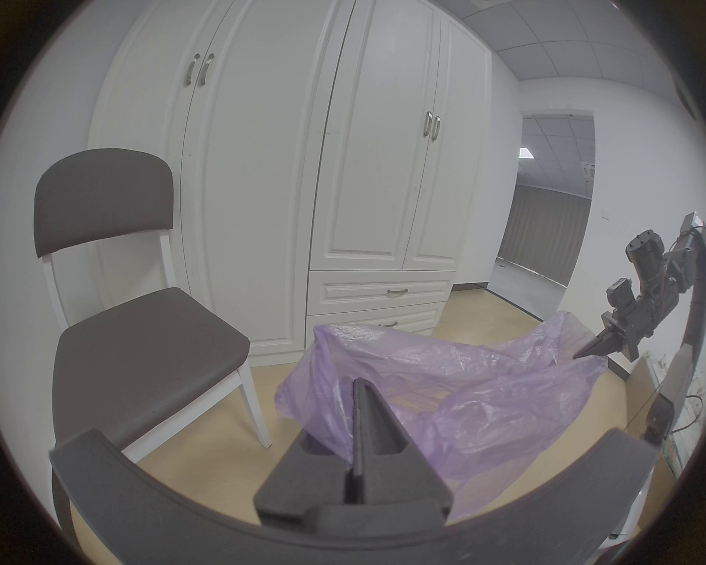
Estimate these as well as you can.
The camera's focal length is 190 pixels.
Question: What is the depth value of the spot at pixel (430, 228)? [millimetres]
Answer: 779 mm.

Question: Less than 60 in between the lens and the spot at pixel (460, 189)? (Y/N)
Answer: Y.

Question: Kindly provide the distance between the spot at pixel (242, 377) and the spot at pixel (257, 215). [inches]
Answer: 16.9 in.

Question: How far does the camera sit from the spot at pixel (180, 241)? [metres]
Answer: 0.433 m.

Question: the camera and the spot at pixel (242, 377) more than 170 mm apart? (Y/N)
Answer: Y.

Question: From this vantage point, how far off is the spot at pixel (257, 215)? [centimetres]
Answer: 50.5 cm.

